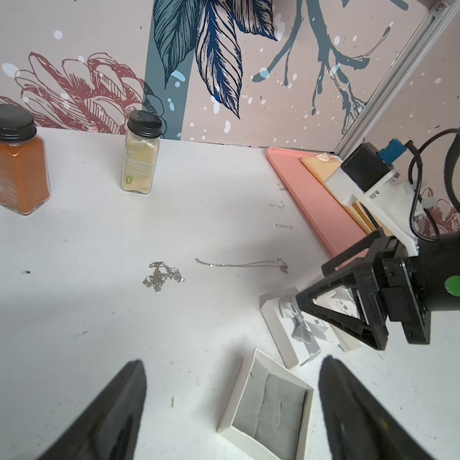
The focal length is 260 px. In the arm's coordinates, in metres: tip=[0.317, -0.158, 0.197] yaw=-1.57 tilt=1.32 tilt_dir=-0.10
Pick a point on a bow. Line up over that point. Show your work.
Bow: at (308, 331)
Spot straight below the gripper: (149, 458)
Offset right in the picture ~ 0.157 m
Offset up in the picture ~ 0.112 m
Picture right, in the arm's axes = (cos(yaw), sin(yaw)) = (cos(-1.57), sin(-1.57)) = (0.001, -1.000)
Picture up, in the arm's axes = (-sin(yaw), cos(yaw)) = (1.000, 0.001)
Move = offset right * picture right + offset up * picture up = 0.157 * (0.001, -1.000) + 0.112 * (1.000, 0.001) = (0.112, -0.157) m
Goal = tip + move = (0.317, -0.158) + (0.112, -0.157) = (0.429, -0.315) m
Distance to move = sqrt(0.112**2 + (-0.157)**2) = 0.193 m
Lined up before the move (within 0.02 m)? 0.193 >= 0.02, so no
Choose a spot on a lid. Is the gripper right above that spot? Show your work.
Lid: at (7, 122)
Spot straight below the gripper: (149, 458)
Offset right in the picture ~ -0.200 m
Offset up in the picture ~ 0.207 m
Picture right, in the arm's axes = (cos(yaw), sin(yaw)) = (cos(-1.57), sin(-1.57)) = (0.001, -1.000)
Picture up, in the arm's axes = (-sin(yaw), cos(yaw)) = (1.000, 0.001)
Move = offset right * picture right + offset up * picture up = -0.200 * (0.001, -1.000) + 0.207 * (1.000, 0.001) = (0.207, 0.200) m
Goal = tip + move = (0.317, -0.158) + (0.207, 0.200) = (0.524, 0.042) m
Distance to move = sqrt(0.207**2 + 0.200**2) = 0.288 m
Lined up (within 0.02 m)? 0.288 >= 0.02, so no
